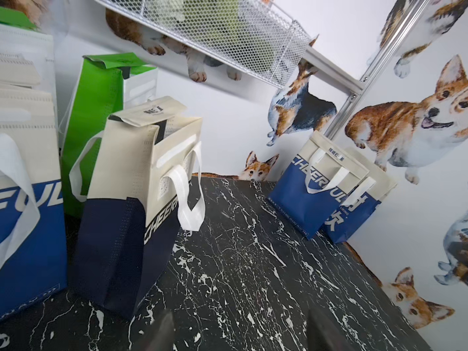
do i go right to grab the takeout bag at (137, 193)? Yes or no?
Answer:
No.
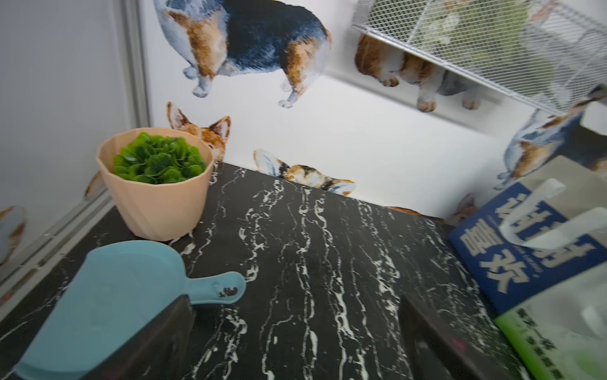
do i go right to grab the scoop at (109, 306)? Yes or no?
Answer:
No.
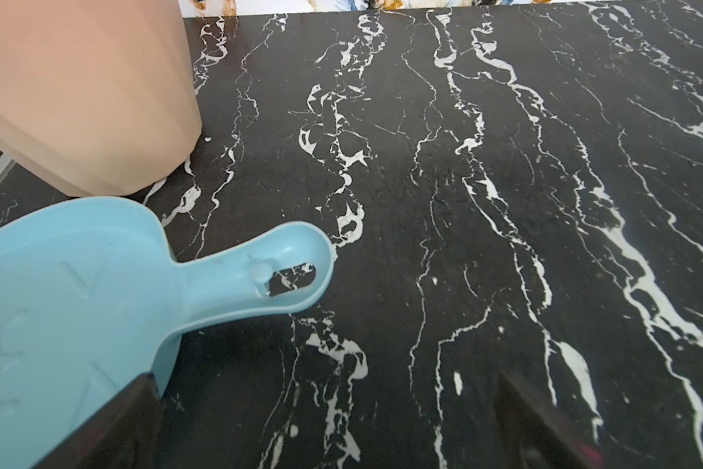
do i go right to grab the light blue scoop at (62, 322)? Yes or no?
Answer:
No.
